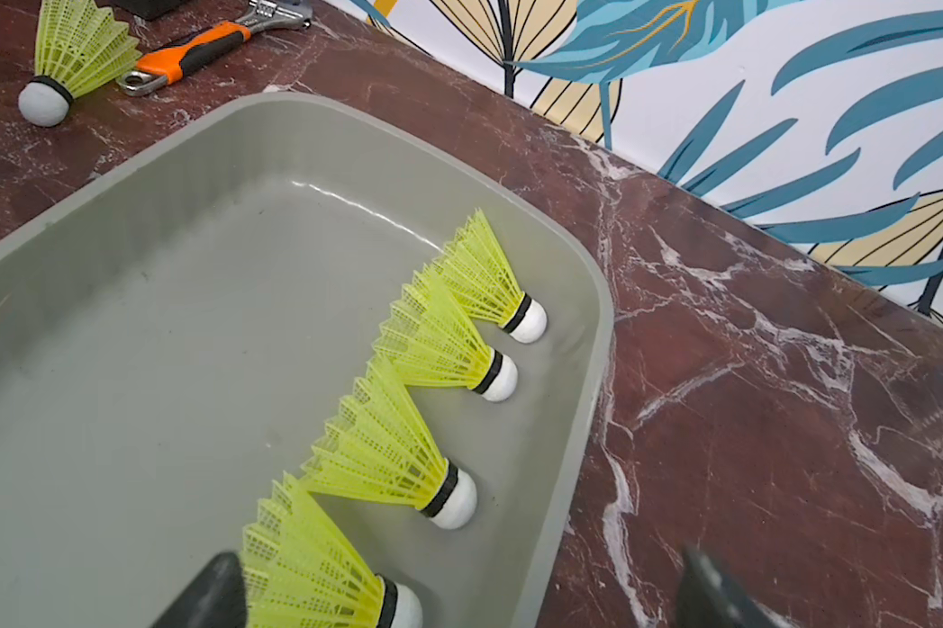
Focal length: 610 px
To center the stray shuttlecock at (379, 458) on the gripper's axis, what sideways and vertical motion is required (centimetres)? Shift 3.6 centimetres to the left and 11.3 centimetres down.
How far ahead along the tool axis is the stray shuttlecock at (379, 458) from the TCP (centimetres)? 13.5 centimetres more.
